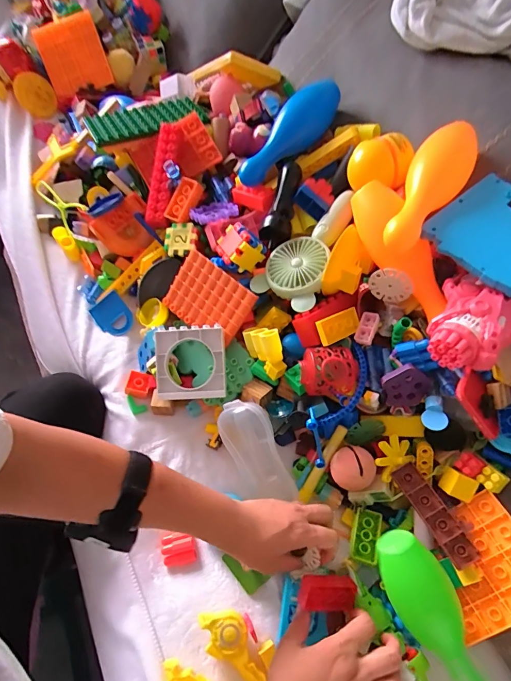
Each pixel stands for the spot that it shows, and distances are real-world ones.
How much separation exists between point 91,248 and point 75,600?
0.618 meters

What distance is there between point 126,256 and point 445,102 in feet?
1.659

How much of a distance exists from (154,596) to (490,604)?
391 millimetres

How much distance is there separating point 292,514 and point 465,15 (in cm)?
65.3

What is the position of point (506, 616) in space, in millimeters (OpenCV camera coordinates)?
(273, 301, 396)

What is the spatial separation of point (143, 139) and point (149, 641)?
71.0 centimetres

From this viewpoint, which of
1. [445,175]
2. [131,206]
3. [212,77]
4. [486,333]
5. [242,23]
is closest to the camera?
[486,333]

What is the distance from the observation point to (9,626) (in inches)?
16.71

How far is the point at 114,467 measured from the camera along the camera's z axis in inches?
13.38

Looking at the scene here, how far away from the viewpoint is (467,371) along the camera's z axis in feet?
1.459

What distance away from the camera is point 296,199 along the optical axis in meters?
0.567

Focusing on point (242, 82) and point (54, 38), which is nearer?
point (242, 82)

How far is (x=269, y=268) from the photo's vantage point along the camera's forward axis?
1.764ft

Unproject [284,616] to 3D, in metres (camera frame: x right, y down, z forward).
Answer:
(0.035, 0.326, 0.431)

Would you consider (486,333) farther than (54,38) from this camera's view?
No

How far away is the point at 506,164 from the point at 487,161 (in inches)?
0.83

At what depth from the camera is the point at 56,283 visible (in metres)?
0.678

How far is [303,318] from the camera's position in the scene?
50.3 cm

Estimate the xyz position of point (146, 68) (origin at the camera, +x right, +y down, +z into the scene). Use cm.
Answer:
(-23.9, -59.1, 92.2)

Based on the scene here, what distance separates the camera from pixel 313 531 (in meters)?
0.420

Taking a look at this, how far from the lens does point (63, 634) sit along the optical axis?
2.066 feet

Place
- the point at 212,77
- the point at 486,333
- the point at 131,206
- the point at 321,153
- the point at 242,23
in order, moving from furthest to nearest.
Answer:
the point at 242,23
the point at 212,77
the point at 131,206
the point at 321,153
the point at 486,333

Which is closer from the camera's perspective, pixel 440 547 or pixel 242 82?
pixel 440 547
